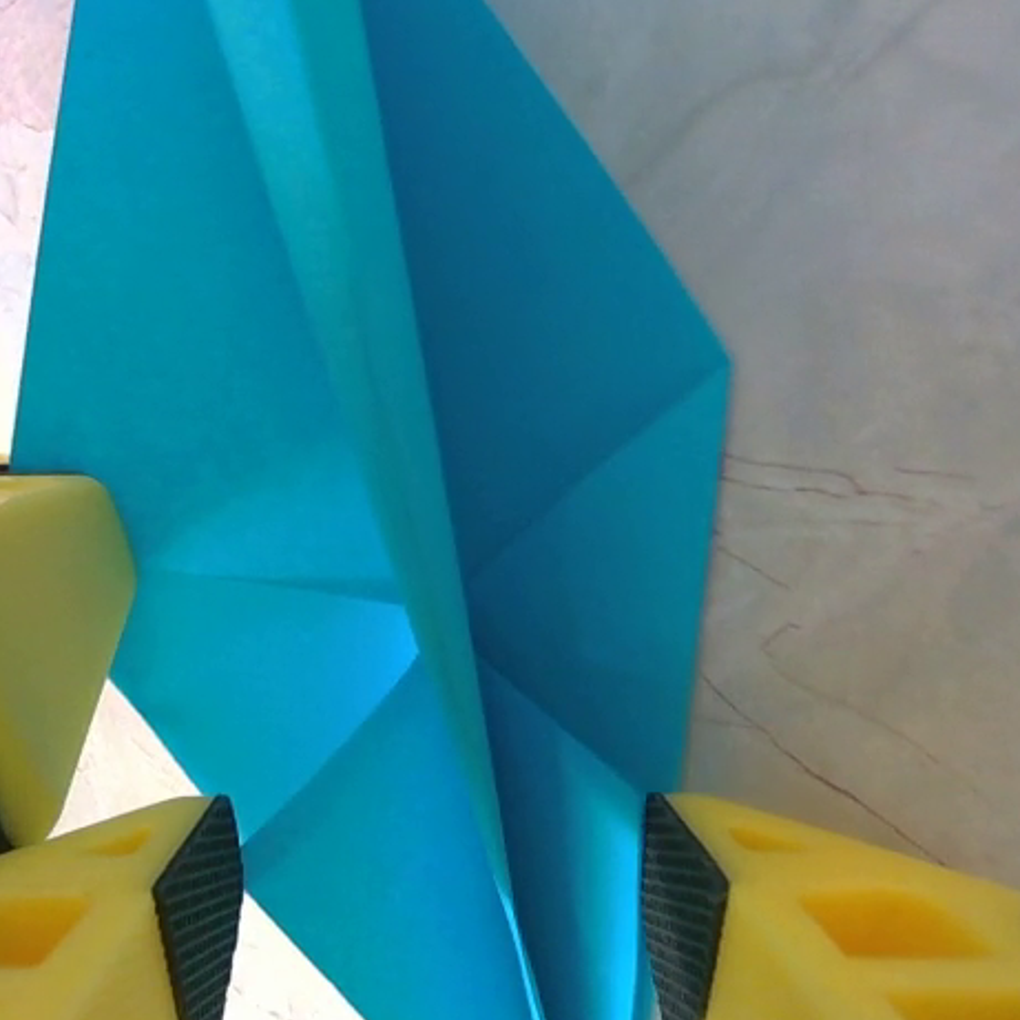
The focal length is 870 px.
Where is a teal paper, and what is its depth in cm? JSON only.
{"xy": [386, 377], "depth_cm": 9.4}
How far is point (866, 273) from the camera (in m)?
0.072
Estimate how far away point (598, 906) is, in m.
0.105
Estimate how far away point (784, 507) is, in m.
0.082
